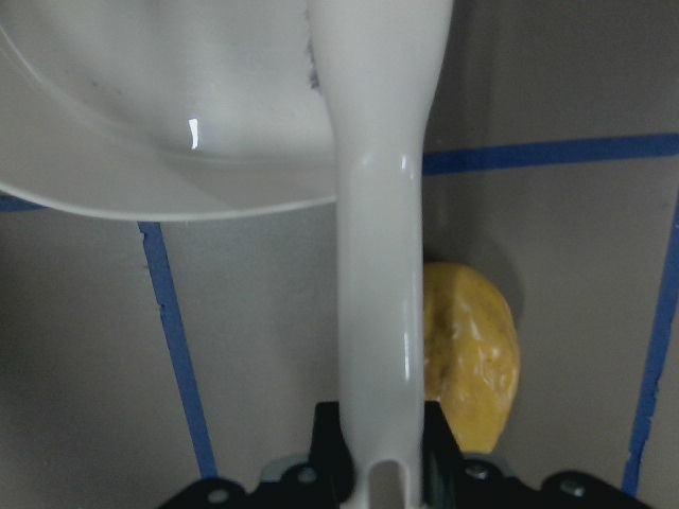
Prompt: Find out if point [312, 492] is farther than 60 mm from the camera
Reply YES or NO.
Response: YES

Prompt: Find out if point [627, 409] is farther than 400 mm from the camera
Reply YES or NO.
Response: NO

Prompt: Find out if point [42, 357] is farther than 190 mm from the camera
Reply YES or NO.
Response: YES

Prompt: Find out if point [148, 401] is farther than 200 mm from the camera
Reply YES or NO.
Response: YES

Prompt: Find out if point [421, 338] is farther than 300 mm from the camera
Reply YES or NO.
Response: NO

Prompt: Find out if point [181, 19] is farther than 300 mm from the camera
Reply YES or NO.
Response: NO

